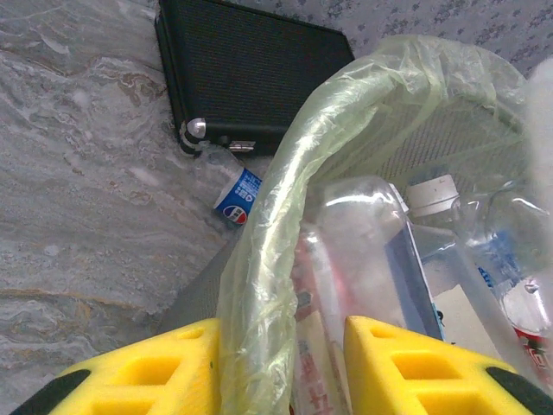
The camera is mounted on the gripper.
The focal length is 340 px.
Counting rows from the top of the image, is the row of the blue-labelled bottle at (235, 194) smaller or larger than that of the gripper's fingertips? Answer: smaller
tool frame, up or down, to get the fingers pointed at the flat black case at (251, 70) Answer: up
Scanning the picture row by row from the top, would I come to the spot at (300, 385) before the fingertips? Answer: no
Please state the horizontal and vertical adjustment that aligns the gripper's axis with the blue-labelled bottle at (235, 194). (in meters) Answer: 0.051 left / 0.068 down
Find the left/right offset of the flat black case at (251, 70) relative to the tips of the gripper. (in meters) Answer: 0.041 left
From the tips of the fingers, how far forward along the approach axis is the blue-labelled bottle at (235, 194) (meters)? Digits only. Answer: 0.255
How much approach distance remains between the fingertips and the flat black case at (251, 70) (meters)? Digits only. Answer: 0.381
